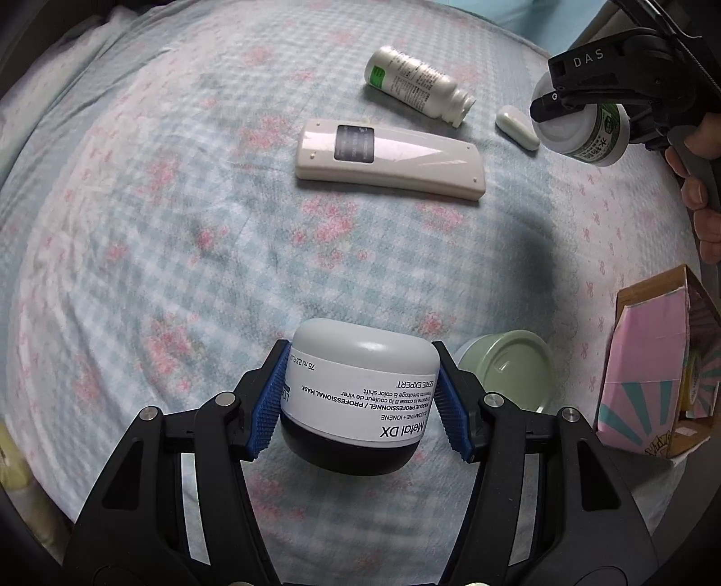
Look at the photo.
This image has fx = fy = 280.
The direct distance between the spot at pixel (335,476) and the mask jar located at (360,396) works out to twelve centimetres.
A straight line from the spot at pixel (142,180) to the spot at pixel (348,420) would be twenty-six centimetres long.
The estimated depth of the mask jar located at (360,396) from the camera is seven centimetres.
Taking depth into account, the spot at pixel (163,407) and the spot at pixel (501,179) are thirty-three centimetres apart.
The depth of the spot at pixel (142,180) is eighteen centimetres.
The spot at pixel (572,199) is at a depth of twenty-two centimetres.
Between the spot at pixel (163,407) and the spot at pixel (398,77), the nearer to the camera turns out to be the spot at pixel (163,407).
